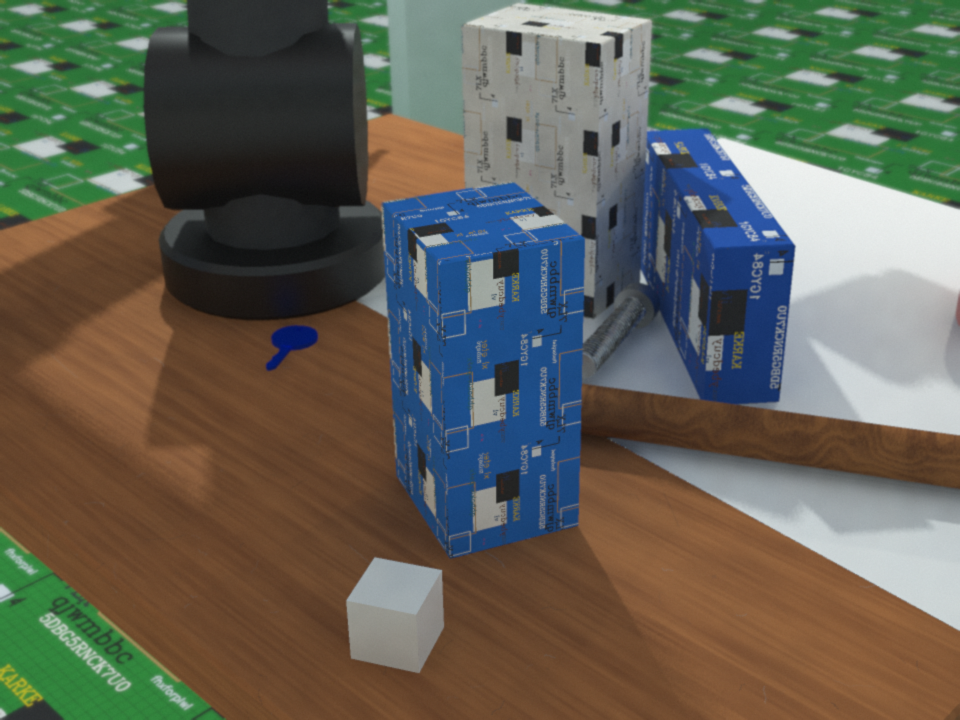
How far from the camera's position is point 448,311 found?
1.672ft

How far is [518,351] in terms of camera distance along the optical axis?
0.531 m

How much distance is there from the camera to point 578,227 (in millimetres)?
748

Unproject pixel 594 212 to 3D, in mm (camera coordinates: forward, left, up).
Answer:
(738, -65, 84)

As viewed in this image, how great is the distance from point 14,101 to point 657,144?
130.18 inches

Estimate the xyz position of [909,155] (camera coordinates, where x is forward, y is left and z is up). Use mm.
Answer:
(3163, -1048, 499)

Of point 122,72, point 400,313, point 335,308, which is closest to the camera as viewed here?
point 400,313

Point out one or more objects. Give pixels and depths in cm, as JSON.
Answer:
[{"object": "bolt", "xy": [619, 325], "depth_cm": 72.2}]

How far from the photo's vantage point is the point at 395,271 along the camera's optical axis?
558 millimetres

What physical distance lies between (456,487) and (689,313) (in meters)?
0.209

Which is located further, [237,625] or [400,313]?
[400,313]

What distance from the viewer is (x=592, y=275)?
0.756 m

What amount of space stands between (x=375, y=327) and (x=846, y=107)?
3.017m

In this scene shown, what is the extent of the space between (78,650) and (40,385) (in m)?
0.991

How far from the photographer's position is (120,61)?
405.8cm

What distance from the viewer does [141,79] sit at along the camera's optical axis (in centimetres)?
387.2

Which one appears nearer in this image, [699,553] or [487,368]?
[487,368]

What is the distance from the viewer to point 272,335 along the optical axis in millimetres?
753
